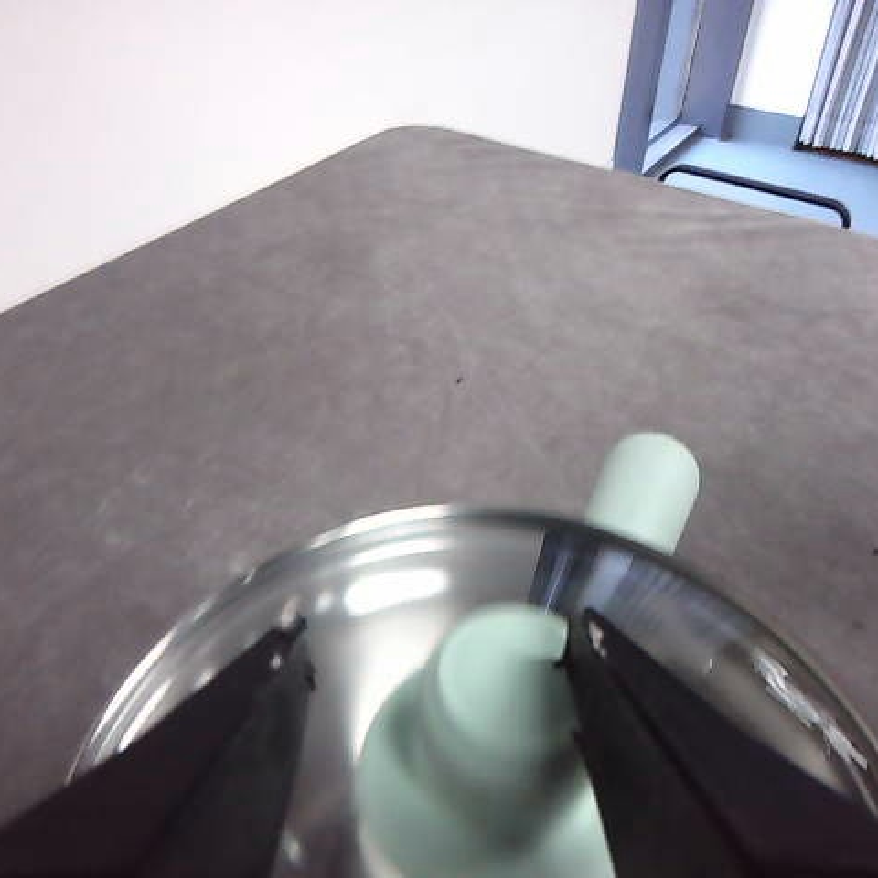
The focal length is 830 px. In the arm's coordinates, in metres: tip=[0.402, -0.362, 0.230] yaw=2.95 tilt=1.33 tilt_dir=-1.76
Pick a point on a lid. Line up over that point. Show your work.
Lid: at (381, 586)
Spot straight below the gripper: (450, 694)
Error right in the image: about -0.018 m
Error up in the image: about 0.071 m
Image right, in the arm's axes = (cos(yaw), sin(yaw)) = (cos(2.95), sin(2.95)) = (-0.982, 0.190)
Image up, in the arm's axes = (-sin(yaw), cos(yaw)) = (-0.190, -0.982)
Move = error right * image right + error up * image up = -0.018 * (-0.982, 0.190) + 0.071 * (-0.190, -0.982) = (0.004, -0.073) m
Goal = tip + move = (0.402, -0.362) + (0.004, -0.073) = (0.406, -0.435) m
Distance to move = sqrt(0.004^2 + (-0.073)^2) = 0.073 m
Lined up already (within 0.02 m)? 0.073 >= 0.02, so no
